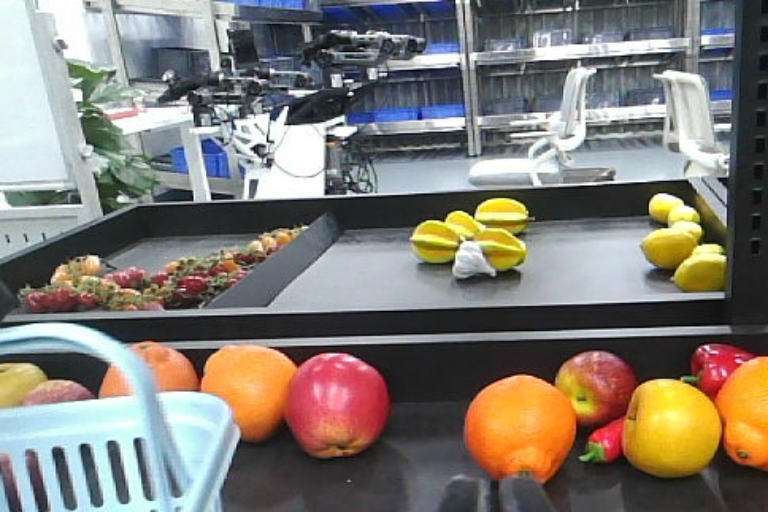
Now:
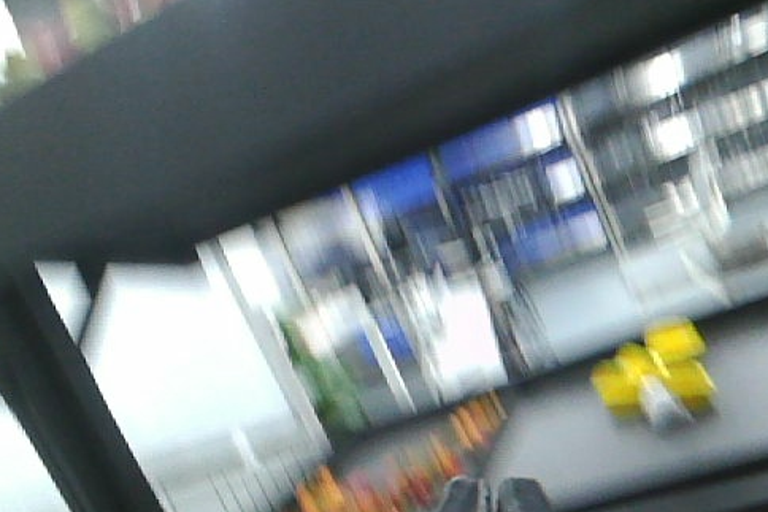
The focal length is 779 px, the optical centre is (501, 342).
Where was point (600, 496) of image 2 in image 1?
[385, 314]
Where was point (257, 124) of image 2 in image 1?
out of view
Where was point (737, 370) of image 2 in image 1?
[551, 252]
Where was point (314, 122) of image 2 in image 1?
out of view
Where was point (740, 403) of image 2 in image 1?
[547, 276]
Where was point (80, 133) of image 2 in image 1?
out of view
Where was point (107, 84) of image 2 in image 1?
out of view
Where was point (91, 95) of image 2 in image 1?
out of view
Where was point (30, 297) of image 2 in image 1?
out of view
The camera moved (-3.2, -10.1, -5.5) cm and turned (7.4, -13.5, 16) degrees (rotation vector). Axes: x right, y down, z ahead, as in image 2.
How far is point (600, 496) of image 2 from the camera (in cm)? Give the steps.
Match in image 1: (385, 314)
Lens distortion: small
With the camera's turn undone = (385, 314) rotated by (-7.4, 13.5, -16) degrees = (578, 421)
Shift in y = 421 − 496 = -75 px
Pixels from centre = 421 − 342 = 79 px
Depth = (focal length × move down − pixels from centre × move ahead) / shift = (779 × (-10.1) − 79 × (-5.5)) / (-75) = (-7867.9 − (-434.5)) / (-75) = -7433.4 / (-75) = 99.1 cm
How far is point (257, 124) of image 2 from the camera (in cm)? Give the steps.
Match in image 1: out of view, so can't triangulate
Depth by eye ≈ 73.4 cm
